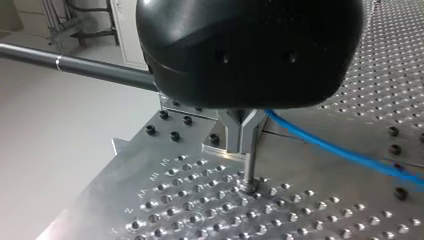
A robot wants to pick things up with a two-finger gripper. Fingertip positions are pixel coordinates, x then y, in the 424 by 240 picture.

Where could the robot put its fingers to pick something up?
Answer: [[343, 178], [376, 162]]

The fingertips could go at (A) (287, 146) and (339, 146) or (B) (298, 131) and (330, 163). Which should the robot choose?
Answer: B

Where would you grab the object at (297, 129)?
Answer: [[274, 136], [309, 152]]

